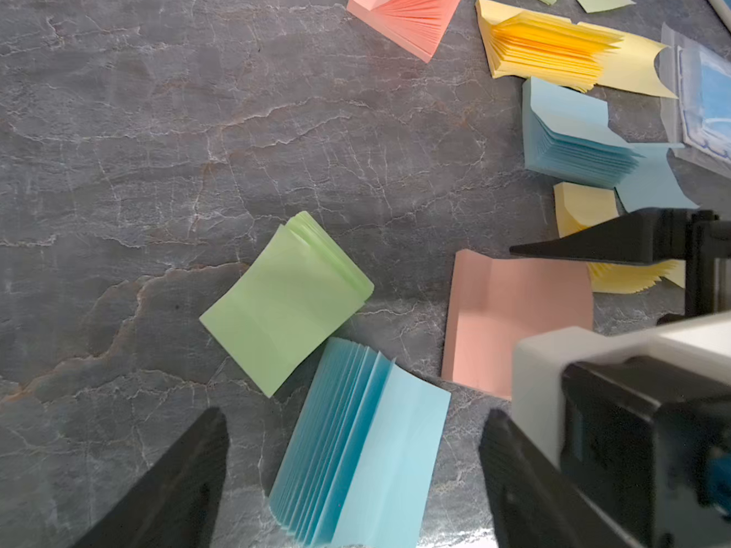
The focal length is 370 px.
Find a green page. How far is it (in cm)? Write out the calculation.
Location: (304, 286)
Opposite edges: (230, 355), (339, 248)
Size in the image = sqrt((339 - 230)**2 + (355 - 248)**2) = 153 px
Real size ~ 7.4 cm
Depth = focal length * real size / size in the image = 370 * 7.4 / 153 = 17.9 cm
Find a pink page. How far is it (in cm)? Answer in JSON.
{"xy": [513, 298], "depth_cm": 24.3}
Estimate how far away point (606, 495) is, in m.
0.09
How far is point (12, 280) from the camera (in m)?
0.17
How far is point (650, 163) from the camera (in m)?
0.32
